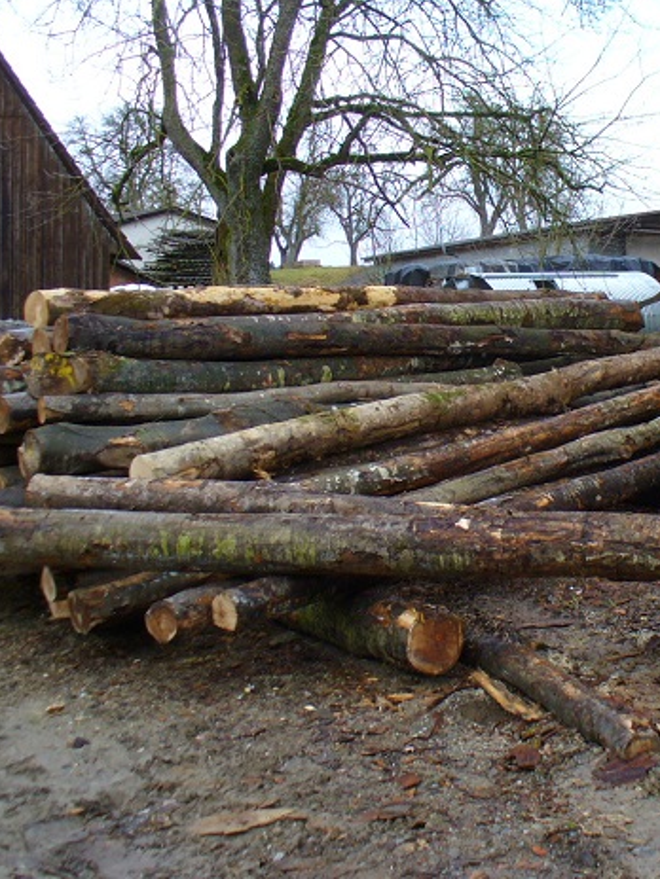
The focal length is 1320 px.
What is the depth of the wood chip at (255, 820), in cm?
369.0
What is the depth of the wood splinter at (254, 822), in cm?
369.0
